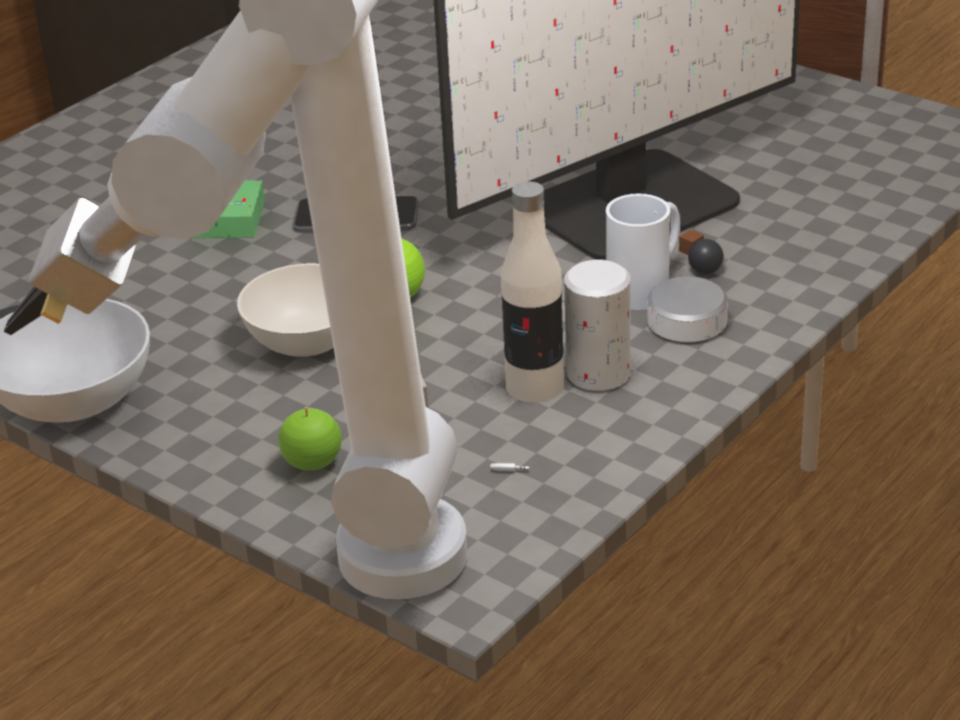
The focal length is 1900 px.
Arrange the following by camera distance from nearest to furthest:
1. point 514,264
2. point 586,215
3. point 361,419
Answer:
point 361,419, point 514,264, point 586,215

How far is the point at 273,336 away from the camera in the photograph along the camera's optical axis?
1.966 meters

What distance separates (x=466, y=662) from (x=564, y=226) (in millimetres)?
706

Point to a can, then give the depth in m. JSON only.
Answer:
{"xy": [597, 325], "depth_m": 1.889}

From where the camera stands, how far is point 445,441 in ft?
5.520

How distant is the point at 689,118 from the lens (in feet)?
7.329

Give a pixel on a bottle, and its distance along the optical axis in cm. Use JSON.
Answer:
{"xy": [532, 303], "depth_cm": 186.1}

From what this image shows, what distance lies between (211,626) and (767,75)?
4.302 feet

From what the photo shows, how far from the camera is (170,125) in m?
1.409

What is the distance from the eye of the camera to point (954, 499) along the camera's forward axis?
10.460 feet

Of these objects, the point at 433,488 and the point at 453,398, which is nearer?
the point at 433,488

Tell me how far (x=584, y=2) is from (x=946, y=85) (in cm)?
259.0

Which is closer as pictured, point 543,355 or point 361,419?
point 361,419

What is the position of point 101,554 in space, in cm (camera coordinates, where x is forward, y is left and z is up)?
(317.4, 63.3, -32.5)

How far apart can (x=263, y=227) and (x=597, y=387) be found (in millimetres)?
523

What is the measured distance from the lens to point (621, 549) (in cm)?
312.2

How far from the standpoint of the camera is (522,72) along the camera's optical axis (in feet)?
6.711

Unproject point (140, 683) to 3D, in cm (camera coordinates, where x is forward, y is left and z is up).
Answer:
(291.5, 52.1, -49.7)

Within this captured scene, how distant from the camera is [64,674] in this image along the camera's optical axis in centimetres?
293.9
